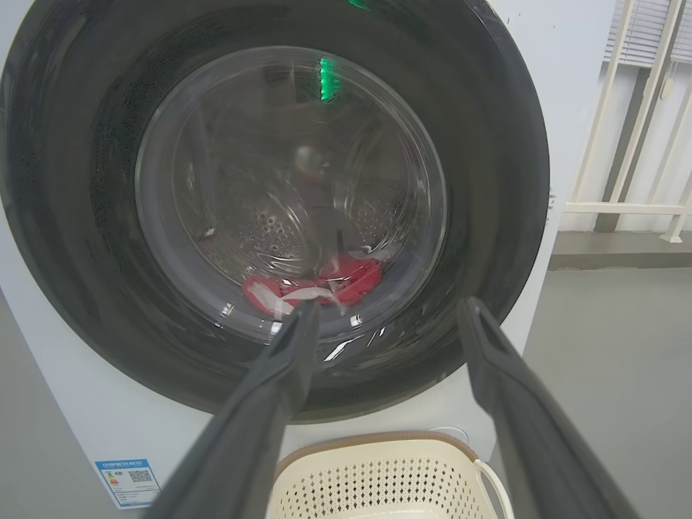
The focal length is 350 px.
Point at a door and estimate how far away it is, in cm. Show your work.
Pixel: (503, 179)
Endpoints: (5, 211), (546, 211)
Span in pixels = 546 - 5 = 541 px
Physical span: about 46.7 cm
Depth = focal length * physical span / span in pixels = 350 * 46.7 / 541 = 30.2 cm
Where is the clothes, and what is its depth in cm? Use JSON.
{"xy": [331, 280], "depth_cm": 48.1}
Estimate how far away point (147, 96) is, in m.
0.275
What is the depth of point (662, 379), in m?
0.870
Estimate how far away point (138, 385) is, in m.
0.407
